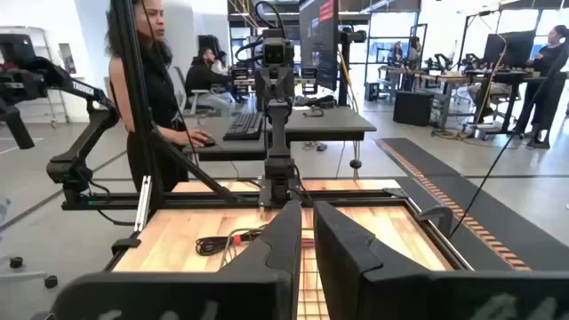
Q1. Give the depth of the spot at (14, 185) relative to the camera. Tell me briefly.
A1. The spot at (14, 185) appears at a camera distance of 9.5 ft.

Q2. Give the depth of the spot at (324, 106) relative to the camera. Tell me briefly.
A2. The spot at (324, 106) appears at a camera distance of 5.0 ft.

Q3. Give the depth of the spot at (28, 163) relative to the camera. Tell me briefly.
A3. The spot at (28, 163) appears at a camera distance of 11.4 ft.

